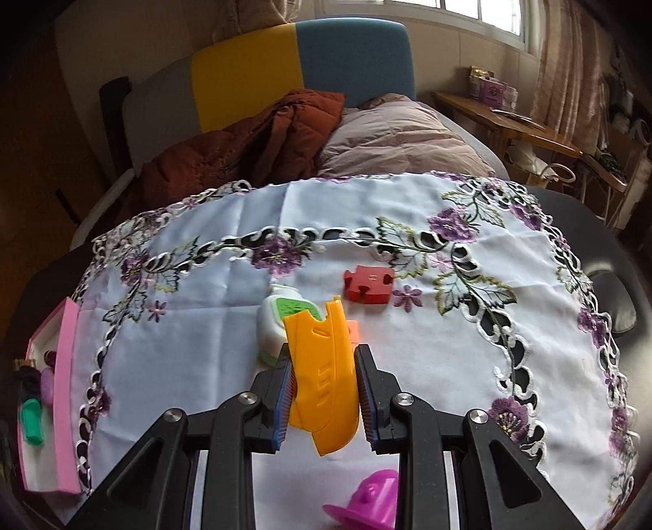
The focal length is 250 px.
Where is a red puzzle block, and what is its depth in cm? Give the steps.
Position in the image: (370, 284)
Edge pixels: (367, 304), (369, 266)
Apparent size = sqrt((369 - 367)^2 + (304 - 266)^2) = 38 px
True size: about 3.4 cm
Distance from the camera = focal length * true size / apparent size = 250 * 3.4 / 38 = 22.4 cm
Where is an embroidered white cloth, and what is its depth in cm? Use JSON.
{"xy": [492, 304], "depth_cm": 20.3}
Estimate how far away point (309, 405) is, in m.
0.094
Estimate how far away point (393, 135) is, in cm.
42.4
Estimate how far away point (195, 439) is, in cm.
6.0
